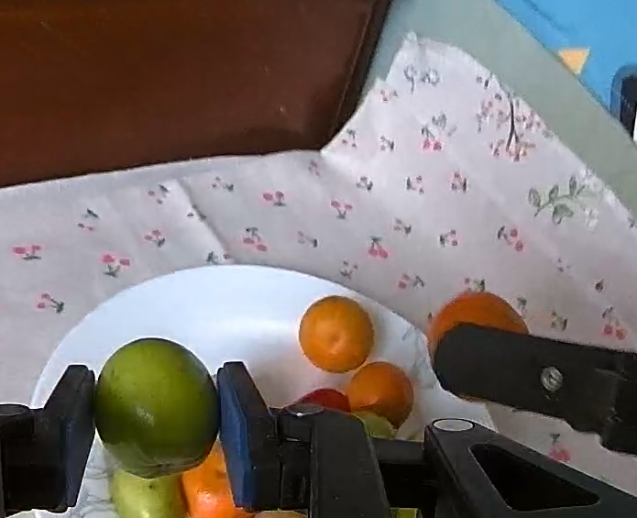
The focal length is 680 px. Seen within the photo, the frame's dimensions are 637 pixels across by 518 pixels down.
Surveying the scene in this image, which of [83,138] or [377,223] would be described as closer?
[83,138]

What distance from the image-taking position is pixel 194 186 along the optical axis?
15.31 inches

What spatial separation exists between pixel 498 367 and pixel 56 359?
0.179 m

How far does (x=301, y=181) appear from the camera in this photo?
16.79 inches

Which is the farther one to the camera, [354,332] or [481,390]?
[354,332]

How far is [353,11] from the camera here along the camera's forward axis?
1.334ft

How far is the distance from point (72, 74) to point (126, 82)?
0.109ft

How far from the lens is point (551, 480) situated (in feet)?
0.285

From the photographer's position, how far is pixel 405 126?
432 millimetres

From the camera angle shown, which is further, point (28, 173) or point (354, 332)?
point (28, 173)

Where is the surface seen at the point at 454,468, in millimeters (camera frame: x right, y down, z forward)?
(20, 29, 90)

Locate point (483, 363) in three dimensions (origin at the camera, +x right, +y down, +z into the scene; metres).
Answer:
(0.043, 0.027, 0.173)

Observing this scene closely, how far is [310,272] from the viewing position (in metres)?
0.374

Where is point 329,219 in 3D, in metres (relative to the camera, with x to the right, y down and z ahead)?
(0.007, -0.024, 0.416)

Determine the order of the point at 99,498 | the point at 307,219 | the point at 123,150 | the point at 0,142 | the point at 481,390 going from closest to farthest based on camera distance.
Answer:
the point at 481,390
the point at 99,498
the point at 0,142
the point at 123,150
the point at 307,219

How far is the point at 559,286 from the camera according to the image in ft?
1.229

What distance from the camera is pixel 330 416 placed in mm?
112

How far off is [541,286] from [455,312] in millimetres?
205

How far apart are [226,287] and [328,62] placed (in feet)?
0.583

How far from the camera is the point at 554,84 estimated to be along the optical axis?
360 millimetres

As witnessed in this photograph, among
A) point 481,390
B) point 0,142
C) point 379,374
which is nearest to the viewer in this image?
point 481,390

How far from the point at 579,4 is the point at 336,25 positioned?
15.2cm
